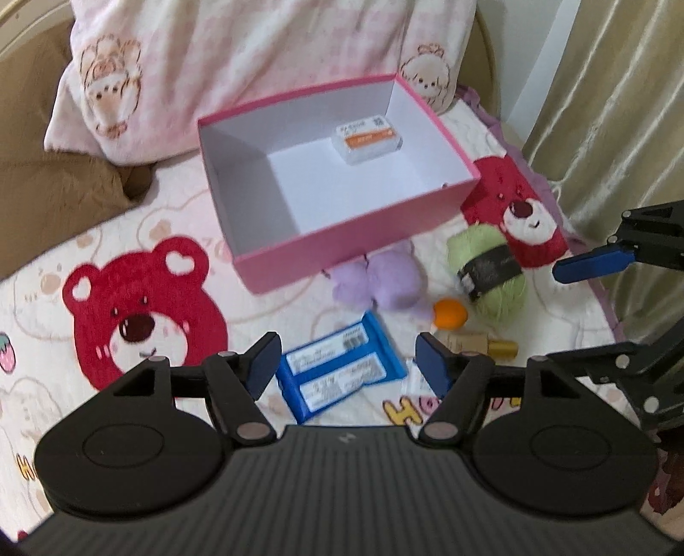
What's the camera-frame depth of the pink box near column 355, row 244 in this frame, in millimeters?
Around 351 millimeters.
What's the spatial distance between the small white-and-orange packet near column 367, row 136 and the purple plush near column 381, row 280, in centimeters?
Around 21.9 centimeters.
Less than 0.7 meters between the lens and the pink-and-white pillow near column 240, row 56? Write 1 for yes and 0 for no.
1
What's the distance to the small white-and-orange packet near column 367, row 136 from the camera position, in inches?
Around 17.1 inches.
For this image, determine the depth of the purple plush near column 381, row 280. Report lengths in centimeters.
Around 35.3 centimeters.
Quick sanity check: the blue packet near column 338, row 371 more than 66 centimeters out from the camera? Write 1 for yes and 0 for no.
0
